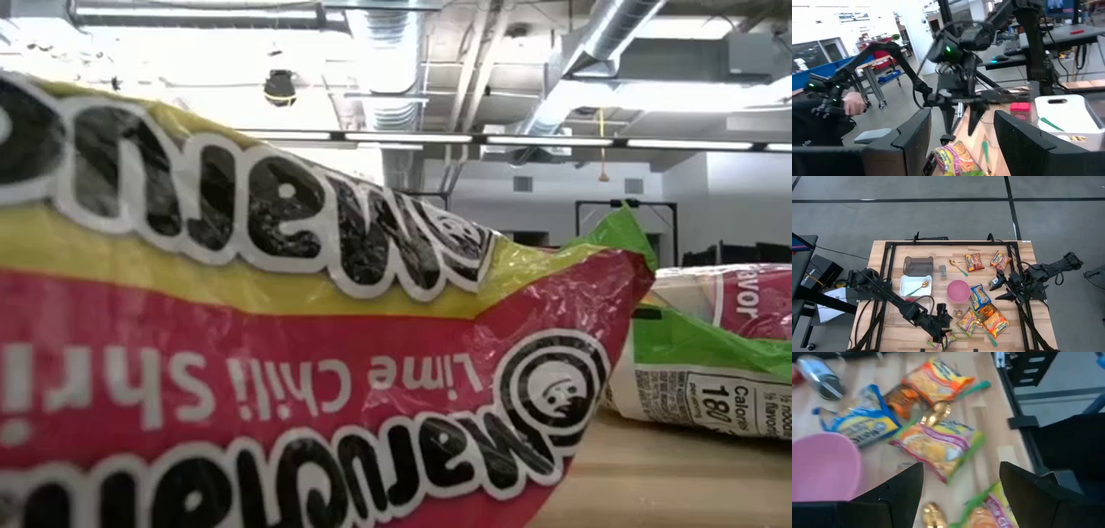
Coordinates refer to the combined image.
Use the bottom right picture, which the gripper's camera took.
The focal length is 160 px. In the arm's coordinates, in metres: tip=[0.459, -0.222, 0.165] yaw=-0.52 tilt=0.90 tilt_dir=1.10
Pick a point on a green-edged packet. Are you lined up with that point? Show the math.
Green-edged packet: at (938, 447)
Going straight down, the gripper lands at: (962, 508)
Gap right in the image ≈ -0.035 m
Gap up in the image ≈ 0.084 m
Image right, in the arm's axes = (cos(yaw), sin(yaw)) = (cos(-0.52), sin(-0.52)) = (0.868, -0.497)
Image up, in the arm's axes = (-sin(yaw), cos(yaw)) = (0.497, 0.868)
Move = gap right × image right + gap up × image up = -0.035 × (0.868, -0.497) + 0.084 × (0.497, 0.868) = (0.011, 0.090) m
Target = tip + move = (0.459, -0.222) + (0.011, 0.090) = (0.470, -0.132) m
Length of the move = √(0.011² + 0.090²) = 0.091 m
Lined up (within 0.02 m)? 0.091 ≥ 0.02, so no
